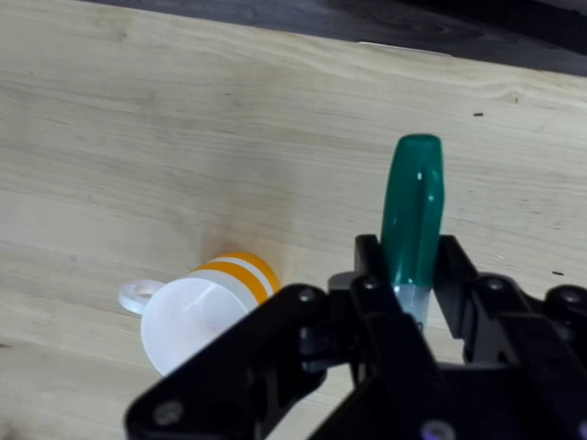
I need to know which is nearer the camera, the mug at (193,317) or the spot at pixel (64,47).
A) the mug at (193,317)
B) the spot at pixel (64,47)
A) the mug at (193,317)
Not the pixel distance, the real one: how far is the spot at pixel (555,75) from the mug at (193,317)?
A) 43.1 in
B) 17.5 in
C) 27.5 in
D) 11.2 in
D) 11.2 in
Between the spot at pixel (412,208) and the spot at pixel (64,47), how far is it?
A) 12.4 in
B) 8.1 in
A) 12.4 in
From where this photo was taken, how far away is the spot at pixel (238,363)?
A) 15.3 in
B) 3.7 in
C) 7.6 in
B) 3.7 in
